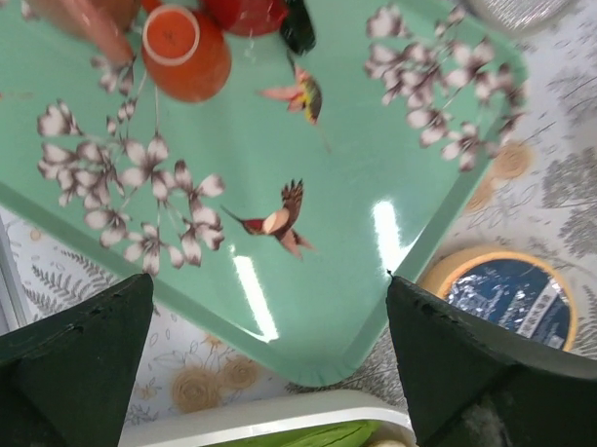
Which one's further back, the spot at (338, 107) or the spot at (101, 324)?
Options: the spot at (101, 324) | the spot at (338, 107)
the spot at (338, 107)
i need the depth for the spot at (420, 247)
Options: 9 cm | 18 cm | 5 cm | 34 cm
34 cm
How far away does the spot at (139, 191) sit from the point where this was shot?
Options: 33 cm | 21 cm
33 cm
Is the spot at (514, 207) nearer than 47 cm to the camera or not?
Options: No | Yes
Yes
